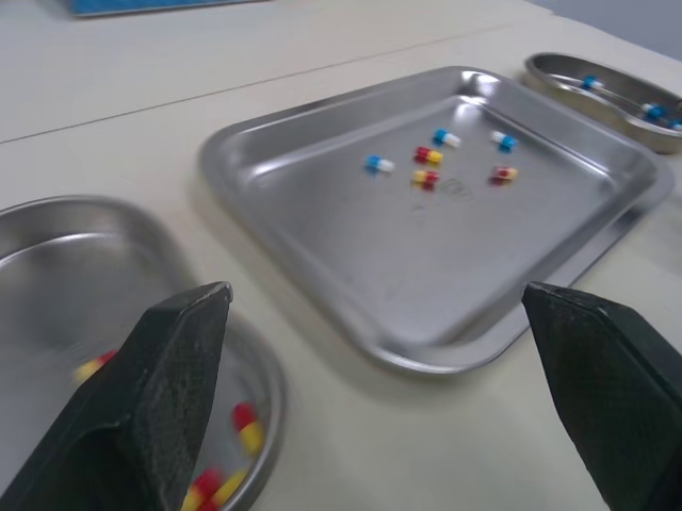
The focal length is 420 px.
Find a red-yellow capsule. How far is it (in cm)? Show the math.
Location: (245, 419)
Edge pixels: (238, 403), (260, 451)
Apparent size = √((260 − 238)² + (451 − 403)²) = 53 px
True size ≈ 1.9 cm
Distance from the camera = focal length × true size ÷ apparent size = 420 × 1.9 ÷ 53 = 15.1 cm
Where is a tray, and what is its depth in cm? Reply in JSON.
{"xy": [420, 272], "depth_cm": 23.8}
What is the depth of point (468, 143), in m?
0.342
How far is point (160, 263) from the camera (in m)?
0.204
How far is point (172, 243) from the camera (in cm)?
20.5
